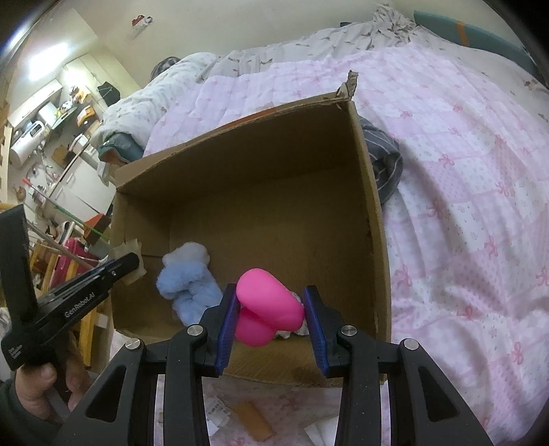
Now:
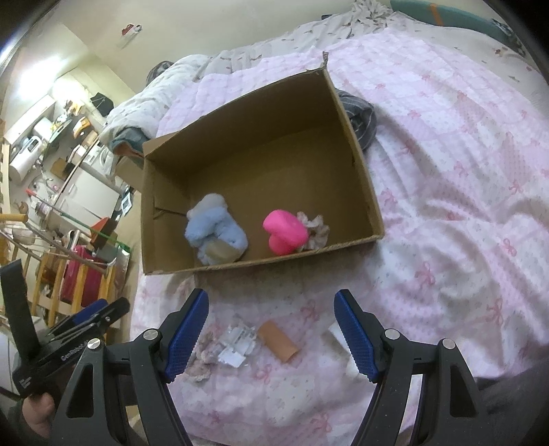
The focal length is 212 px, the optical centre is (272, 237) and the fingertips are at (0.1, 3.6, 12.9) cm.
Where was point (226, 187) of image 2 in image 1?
[212, 233]
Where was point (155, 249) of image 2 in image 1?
[126, 297]
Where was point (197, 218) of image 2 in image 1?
[172, 267]
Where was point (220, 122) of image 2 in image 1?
[210, 154]
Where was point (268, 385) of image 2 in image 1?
out of view
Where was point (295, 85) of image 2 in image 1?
[311, 114]
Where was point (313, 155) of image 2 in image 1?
[319, 211]
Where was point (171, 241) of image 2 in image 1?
[144, 288]
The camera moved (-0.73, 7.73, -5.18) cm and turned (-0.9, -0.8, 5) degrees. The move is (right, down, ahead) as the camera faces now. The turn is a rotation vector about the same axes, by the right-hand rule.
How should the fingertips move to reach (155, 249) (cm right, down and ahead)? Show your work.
Match in image 1: (126, 297)
Lens distortion: too large to triangulate
Depth by eye ≈ 26.8 cm
Right of the camera ≈ -16.8 cm
Down from the camera ≈ 1.7 cm
From the fingertips = (right, down, depth) - fingertips = (-16.8, 1.7, 26.8) - (0.1, 3.6, 12.9) = (-16.9, -1.9, 13.9) cm
Between the fingers? no
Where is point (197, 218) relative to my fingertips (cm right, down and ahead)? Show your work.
Match in image 1: (172, 267)
Lens distortion: too large to triangulate
Depth by eye ≈ 28.4 cm
Right of the camera ≈ -10.6 cm
Down from the camera ≈ -2.8 cm
From the fingertips = (right, down, depth) - fingertips = (-10.6, -2.8, 28.4) - (0.1, 3.6, 12.9) = (-10.7, -6.4, 15.5) cm
Between the fingers? no
